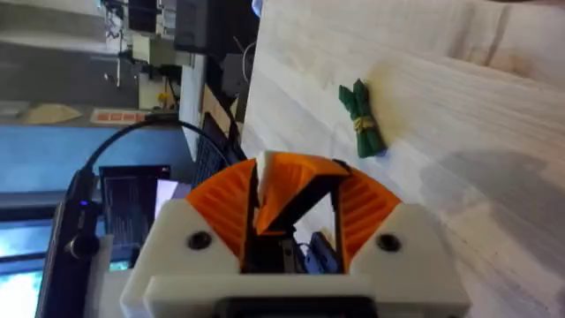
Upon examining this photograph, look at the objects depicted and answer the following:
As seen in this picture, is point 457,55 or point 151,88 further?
point 151,88

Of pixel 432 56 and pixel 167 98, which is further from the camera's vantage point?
pixel 167 98

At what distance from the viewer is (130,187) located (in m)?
1.79

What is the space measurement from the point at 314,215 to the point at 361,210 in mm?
379

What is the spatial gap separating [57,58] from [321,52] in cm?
505.5

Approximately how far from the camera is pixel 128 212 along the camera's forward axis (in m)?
1.82

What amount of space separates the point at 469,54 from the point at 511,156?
0.09 metres

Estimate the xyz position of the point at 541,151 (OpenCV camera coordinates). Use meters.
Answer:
(0.176, -0.002, 0.222)

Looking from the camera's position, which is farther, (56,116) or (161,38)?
(56,116)

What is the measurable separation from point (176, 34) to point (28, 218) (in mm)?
1981

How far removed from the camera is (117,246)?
72.95 inches

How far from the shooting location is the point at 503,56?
24.6 centimetres

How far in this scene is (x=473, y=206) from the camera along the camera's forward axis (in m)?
0.27

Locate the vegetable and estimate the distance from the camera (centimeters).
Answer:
(362, 119), 37.3 centimeters

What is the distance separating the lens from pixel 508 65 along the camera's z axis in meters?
0.24

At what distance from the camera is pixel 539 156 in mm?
223

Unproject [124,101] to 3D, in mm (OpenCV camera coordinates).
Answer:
(-2297, -751, 4567)

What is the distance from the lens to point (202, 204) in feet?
0.45
